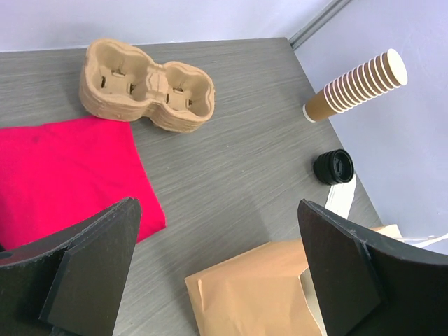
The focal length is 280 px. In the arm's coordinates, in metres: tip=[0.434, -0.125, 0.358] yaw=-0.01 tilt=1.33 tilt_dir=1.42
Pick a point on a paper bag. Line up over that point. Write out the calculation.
Paper bag: at (249, 295)
Spot straight below the gripper: (108, 258)
Error right in the image ≈ 0.140 m
Error up in the image ≈ -0.051 m
Image right, in the arm's axes = (cos(yaw), sin(yaw)) = (cos(-0.01), sin(-0.01)) = (1.000, -0.010)
Image up, in the arm's axes = (-sin(yaw), cos(yaw)) = (0.010, 1.000)
Move = error right × image right + error up × image up = 0.140 × (1.000, -0.010) + (-0.051) × (0.010, 1.000) = (0.139, -0.052) m
New position = tip + move = (0.434, -0.125) + (0.139, -0.052) = (0.573, -0.177) m
Distance to move = √(0.139² + (-0.052)²) = 0.148 m
Already lined up (within 0.02 m)? 0.148 ≥ 0.02, so no
